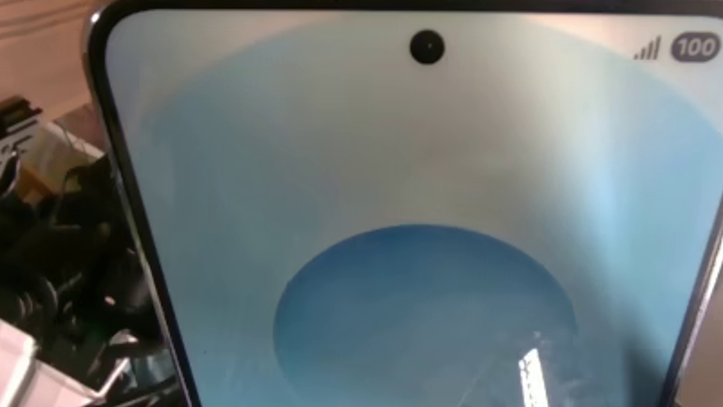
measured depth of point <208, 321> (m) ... 0.083
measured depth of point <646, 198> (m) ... 0.065
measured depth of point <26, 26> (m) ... 0.514
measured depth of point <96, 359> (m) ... 0.468
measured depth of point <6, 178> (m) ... 0.576
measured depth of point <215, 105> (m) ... 0.068
